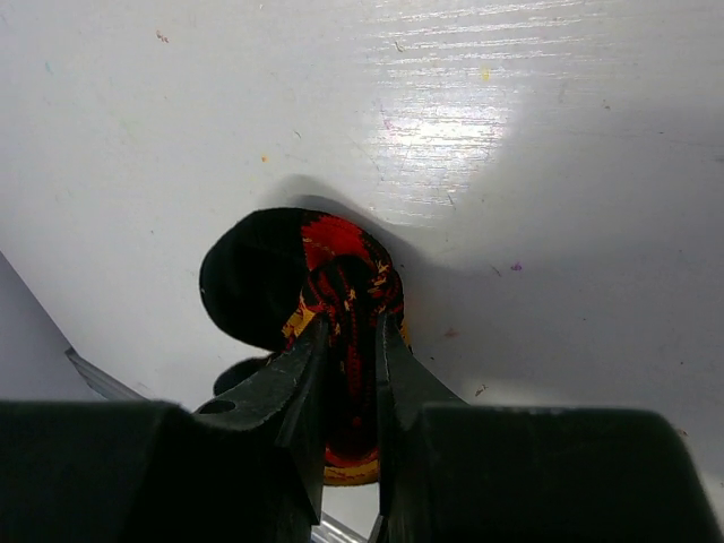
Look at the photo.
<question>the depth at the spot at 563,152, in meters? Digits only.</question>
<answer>0.103</answer>
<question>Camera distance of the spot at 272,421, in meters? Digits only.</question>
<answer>0.064</answer>
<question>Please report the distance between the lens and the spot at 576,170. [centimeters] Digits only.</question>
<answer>10.3</answer>
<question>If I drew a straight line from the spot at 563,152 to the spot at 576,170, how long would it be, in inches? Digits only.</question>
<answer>0.2</answer>
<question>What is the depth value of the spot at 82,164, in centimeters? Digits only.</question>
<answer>25.7</answer>
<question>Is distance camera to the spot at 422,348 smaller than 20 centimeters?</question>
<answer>Yes.</answer>
